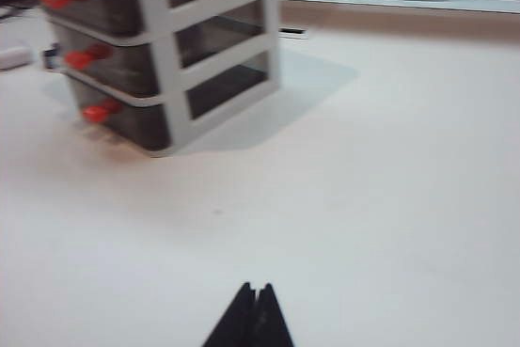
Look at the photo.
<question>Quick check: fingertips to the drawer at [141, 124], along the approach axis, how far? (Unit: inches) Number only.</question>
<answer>9.3</answer>
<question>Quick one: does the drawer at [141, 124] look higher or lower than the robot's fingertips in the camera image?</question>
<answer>Higher.</answer>
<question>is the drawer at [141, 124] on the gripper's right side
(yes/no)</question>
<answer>No.</answer>
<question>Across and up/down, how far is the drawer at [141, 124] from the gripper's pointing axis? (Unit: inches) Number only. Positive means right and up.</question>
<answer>(-4.9, -3.7)</answer>
